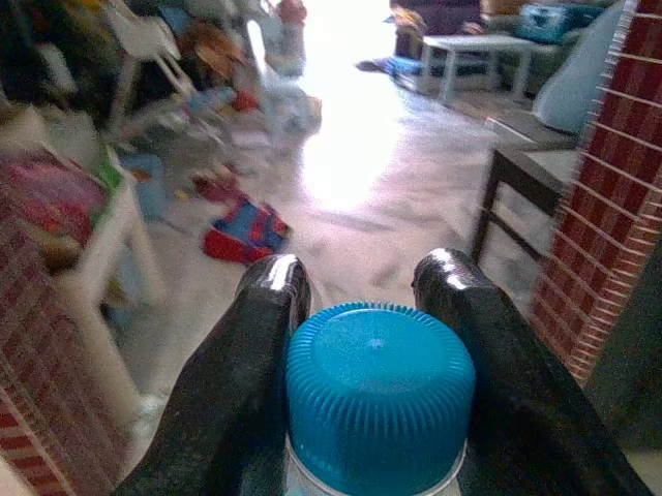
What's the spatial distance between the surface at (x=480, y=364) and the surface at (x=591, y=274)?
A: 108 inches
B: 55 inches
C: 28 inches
C: 28 inches
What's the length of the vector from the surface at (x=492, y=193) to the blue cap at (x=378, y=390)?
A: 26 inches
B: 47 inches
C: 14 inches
B: 47 inches
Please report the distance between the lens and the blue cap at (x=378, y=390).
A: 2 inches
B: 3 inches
A: 2 inches
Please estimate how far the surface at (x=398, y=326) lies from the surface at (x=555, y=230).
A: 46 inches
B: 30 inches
B: 30 inches
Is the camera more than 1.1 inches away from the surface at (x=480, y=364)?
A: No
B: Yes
B: Yes
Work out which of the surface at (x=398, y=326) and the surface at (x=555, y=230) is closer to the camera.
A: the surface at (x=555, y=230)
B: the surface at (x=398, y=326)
B: the surface at (x=398, y=326)
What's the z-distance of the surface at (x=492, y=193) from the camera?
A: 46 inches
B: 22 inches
A: 46 inches
